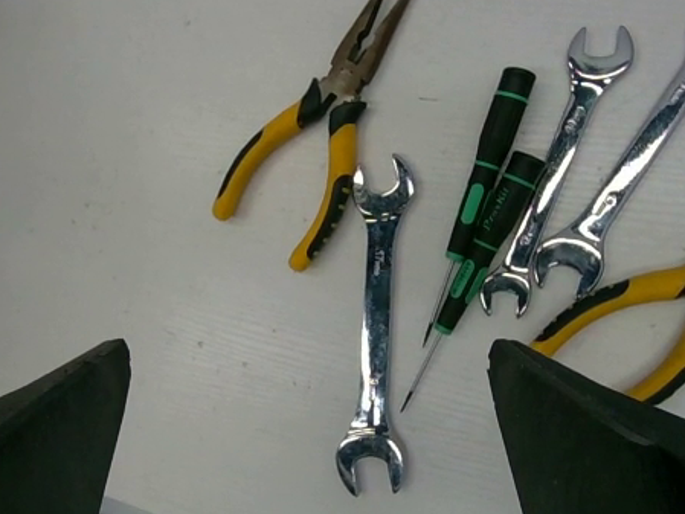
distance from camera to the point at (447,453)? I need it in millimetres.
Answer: 314 millimeters
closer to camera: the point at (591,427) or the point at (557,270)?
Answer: the point at (591,427)
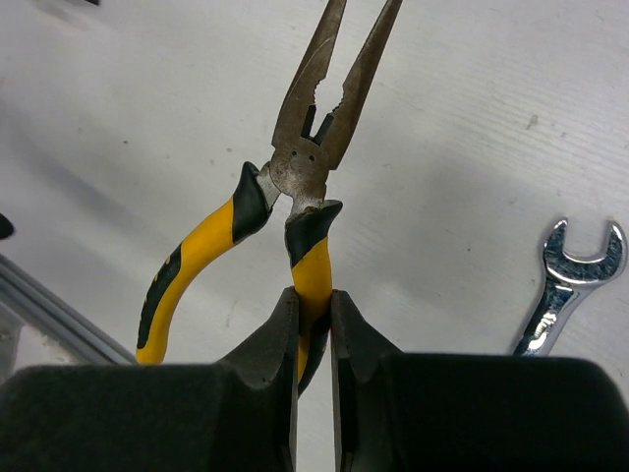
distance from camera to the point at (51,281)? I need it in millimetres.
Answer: 332 millimeters
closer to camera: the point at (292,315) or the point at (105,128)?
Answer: the point at (292,315)
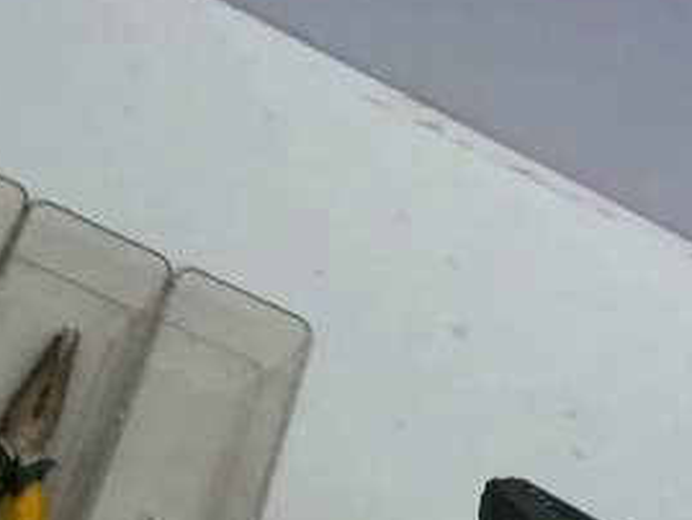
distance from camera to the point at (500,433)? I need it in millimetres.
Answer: 603 millimeters
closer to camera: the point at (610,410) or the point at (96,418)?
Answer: the point at (96,418)
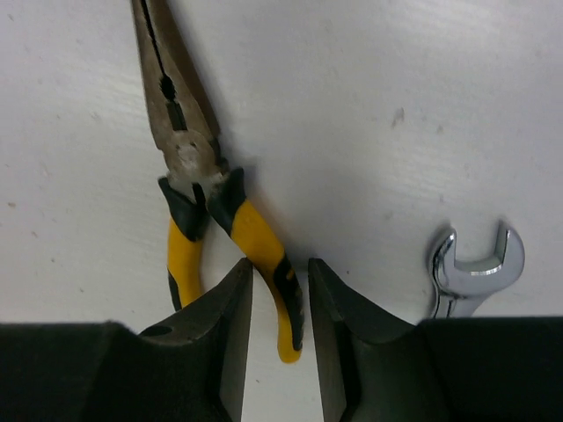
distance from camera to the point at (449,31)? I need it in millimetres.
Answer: 102 millimeters
